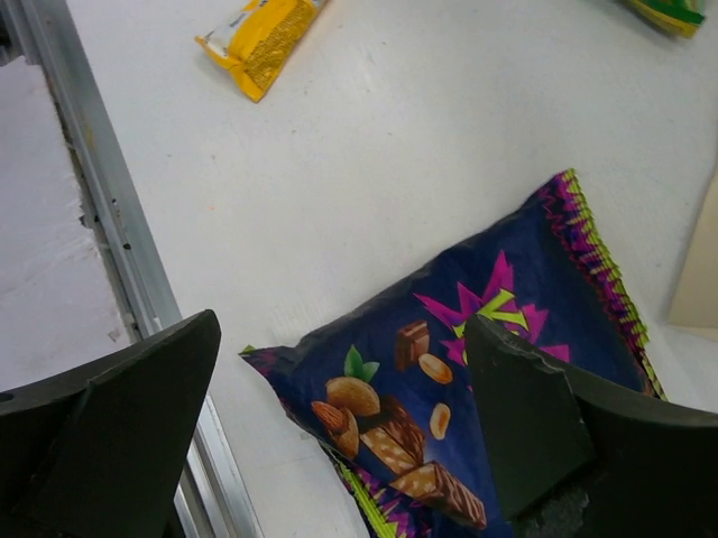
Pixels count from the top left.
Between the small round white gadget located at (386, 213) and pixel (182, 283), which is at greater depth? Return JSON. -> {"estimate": null}
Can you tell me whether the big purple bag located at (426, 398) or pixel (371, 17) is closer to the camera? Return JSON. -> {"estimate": "big purple bag located at (426, 398)"}
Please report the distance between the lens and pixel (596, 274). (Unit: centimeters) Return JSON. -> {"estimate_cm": 26.0}
